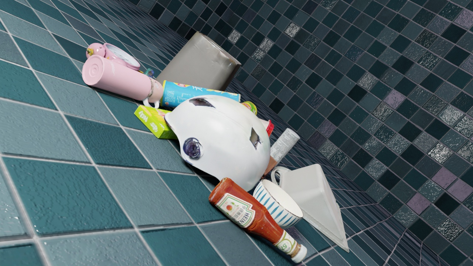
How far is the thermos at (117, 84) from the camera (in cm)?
77.9
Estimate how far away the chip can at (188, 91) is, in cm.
92.9
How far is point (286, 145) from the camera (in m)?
1.143
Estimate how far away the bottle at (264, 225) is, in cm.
62.7
